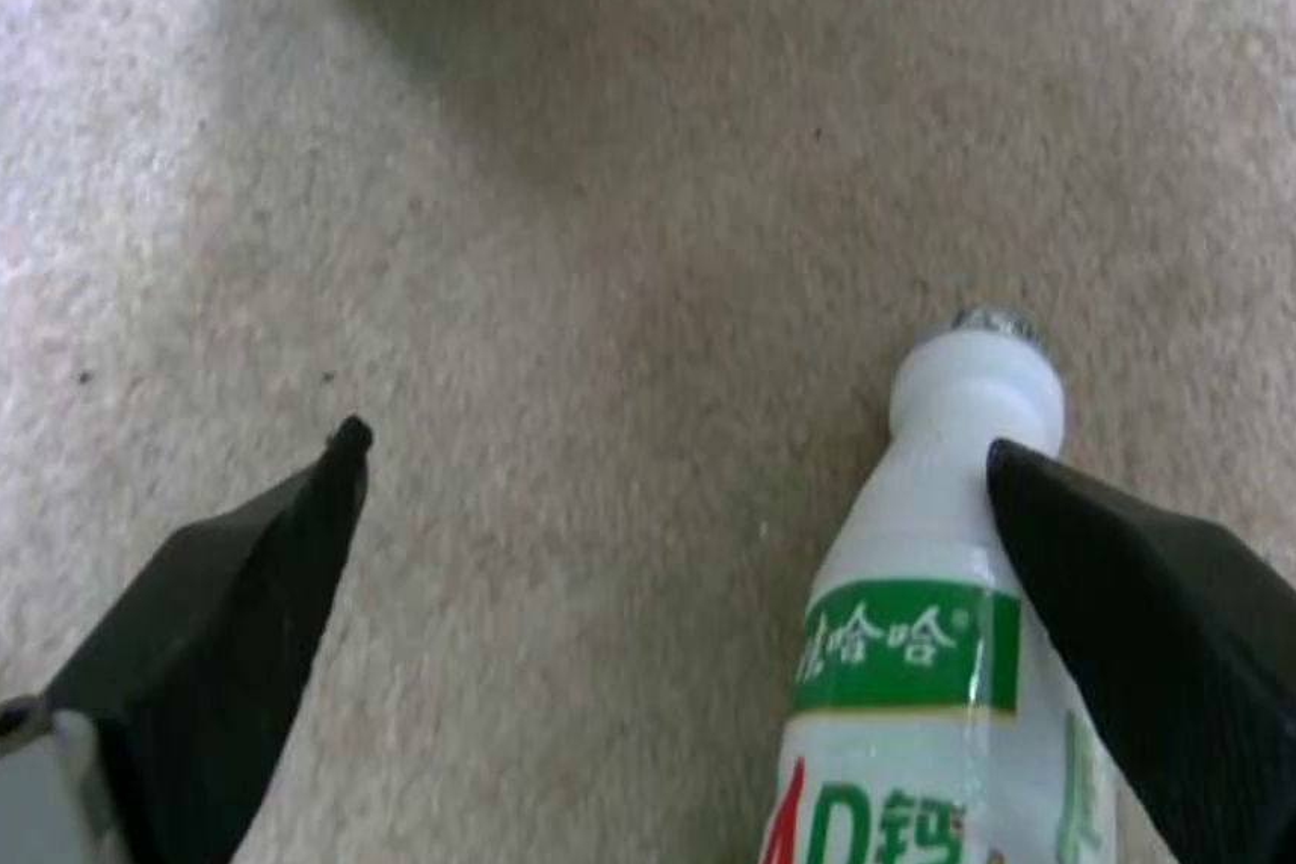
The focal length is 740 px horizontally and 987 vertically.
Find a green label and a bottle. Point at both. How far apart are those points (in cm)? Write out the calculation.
Green label: at (888, 642), depth: about 11.0 cm
Bottle: at (943, 816), depth: about 9.7 cm
Offset across the image: about 1.5 cm
Depth offset = 11.0 - 9.7 = 1.3 cm
Straight-line distance = sqrt(offset across the image^2 + depth offset^2) = sqrt(1.5^2 + 1.3^2) = 2.0 cm
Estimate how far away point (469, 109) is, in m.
0.211
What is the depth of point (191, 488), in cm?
18.6
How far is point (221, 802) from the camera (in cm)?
8.2
